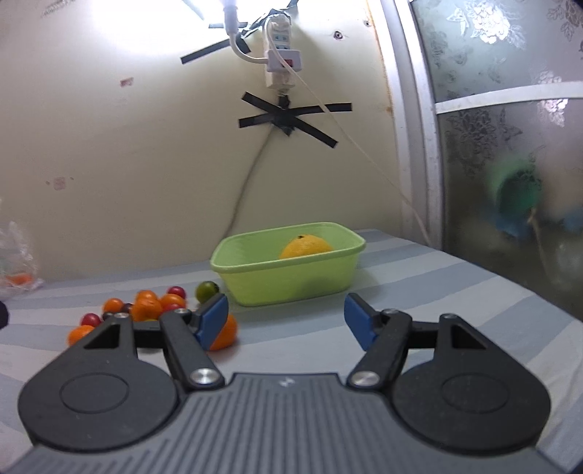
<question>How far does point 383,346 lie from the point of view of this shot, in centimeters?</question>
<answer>7.0 centimeters</answer>
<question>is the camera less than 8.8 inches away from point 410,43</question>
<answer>no</answer>
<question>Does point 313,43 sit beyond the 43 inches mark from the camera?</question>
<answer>no</answer>
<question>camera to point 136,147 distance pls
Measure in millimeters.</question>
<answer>469 millimeters</answer>
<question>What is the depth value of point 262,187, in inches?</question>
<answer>21.0 inches</answer>
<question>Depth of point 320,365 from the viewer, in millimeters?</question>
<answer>189 millimeters</answer>
